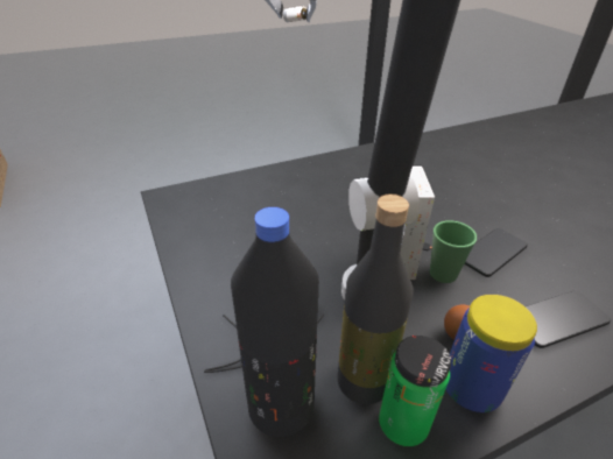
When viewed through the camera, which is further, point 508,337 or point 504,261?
point 504,261

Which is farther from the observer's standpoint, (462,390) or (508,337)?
(462,390)

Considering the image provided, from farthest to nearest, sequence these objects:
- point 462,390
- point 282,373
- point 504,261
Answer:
point 504,261 > point 462,390 > point 282,373

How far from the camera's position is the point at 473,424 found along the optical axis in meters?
0.553

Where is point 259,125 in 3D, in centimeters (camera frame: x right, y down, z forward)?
(-31.0, -68.1, 282.0)

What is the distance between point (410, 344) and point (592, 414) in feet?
3.827

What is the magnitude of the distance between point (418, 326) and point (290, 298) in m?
0.353

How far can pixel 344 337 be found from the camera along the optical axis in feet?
1.724

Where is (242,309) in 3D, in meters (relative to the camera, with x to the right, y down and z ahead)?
(-0.060, 0.075, 0.407)

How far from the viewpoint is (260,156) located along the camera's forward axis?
2489 millimetres

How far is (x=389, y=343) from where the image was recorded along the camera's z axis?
49.6cm

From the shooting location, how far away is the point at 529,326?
1.624 feet

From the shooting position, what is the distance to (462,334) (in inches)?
20.68

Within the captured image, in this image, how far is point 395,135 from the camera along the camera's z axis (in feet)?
1.647

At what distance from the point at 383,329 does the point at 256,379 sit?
0.492 ft

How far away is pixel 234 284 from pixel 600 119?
1384mm

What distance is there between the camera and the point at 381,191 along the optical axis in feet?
1.857
